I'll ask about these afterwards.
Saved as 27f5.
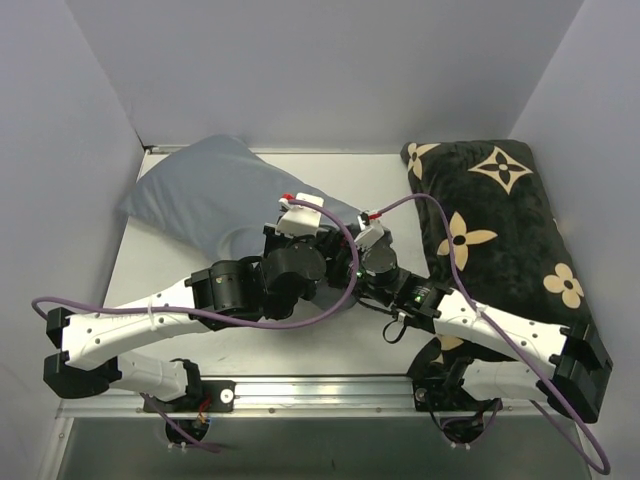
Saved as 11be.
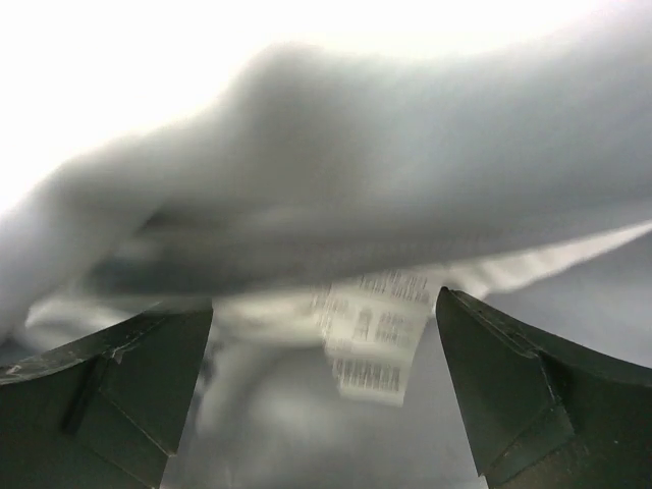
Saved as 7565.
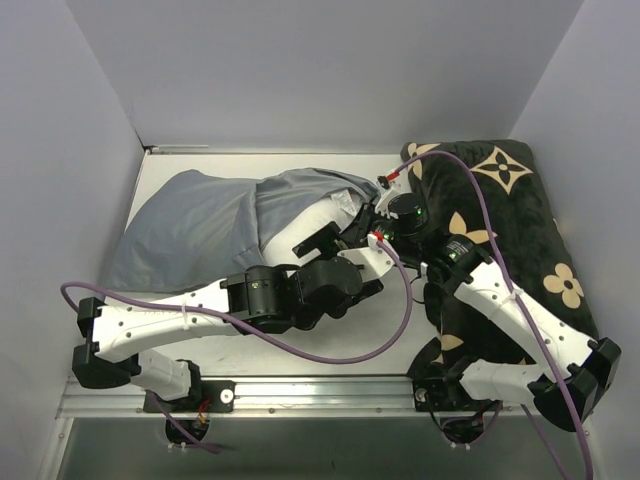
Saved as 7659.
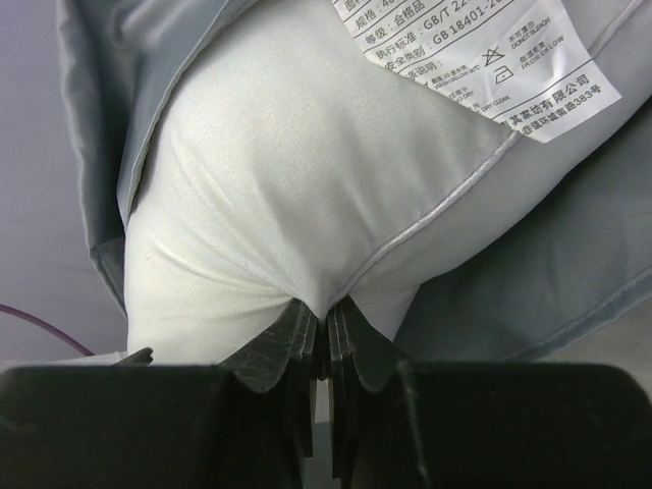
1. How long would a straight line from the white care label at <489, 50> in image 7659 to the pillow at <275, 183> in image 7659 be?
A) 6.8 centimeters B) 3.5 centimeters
A
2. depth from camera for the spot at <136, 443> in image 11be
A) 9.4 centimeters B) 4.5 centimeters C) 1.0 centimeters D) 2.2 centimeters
A
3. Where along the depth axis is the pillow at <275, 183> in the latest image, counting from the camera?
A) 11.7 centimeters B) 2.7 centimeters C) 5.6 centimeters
A
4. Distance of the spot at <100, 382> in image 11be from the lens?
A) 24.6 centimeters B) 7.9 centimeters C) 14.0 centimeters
B
